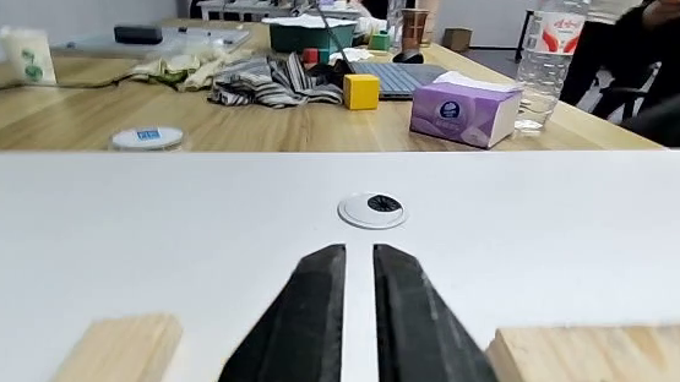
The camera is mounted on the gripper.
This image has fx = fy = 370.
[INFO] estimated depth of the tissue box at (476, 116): 46.0 cm
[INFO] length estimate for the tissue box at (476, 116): 13.6 cm
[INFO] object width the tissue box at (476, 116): 6.8 cm
